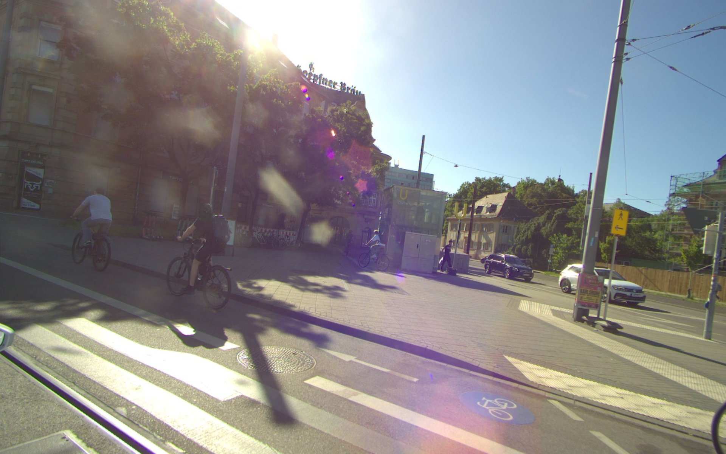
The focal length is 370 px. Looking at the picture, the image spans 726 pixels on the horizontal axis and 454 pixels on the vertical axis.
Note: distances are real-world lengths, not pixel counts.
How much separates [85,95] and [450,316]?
696 inches

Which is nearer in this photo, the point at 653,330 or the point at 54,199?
the point at 653,330

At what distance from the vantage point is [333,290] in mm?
9254

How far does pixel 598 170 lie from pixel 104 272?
487 inches

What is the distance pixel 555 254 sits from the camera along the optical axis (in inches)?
1981

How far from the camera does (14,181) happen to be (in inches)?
817

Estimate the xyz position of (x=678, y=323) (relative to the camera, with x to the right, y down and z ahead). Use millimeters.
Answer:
(11652, 3087, 13866)

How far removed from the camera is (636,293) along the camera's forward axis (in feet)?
57.7

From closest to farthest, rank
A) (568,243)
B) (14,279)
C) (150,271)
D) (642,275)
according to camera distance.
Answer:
1. (14,279)
2. (150,271)
3. (642,275)
4. (568,243)

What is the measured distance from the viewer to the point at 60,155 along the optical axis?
20.9 metres

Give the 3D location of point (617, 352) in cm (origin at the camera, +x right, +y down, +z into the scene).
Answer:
(475, 208, 701)

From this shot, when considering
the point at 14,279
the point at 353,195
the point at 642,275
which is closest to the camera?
the point at 14,279

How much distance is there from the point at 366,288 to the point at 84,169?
21284 millimetres

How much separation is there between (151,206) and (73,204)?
4.91m

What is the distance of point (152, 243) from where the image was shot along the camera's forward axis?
52.0ft

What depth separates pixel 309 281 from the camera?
10155 millimetres

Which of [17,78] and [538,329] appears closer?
[538,329]

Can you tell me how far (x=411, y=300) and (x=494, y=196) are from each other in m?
69.6

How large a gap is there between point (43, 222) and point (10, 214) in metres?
2.61

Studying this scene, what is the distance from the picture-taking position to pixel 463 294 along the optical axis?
39.2 feet

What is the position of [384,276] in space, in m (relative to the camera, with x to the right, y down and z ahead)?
(0.73, 1.38, 13.62)

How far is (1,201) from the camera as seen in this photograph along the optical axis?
811 inches

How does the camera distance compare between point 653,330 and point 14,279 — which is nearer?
point 14,279
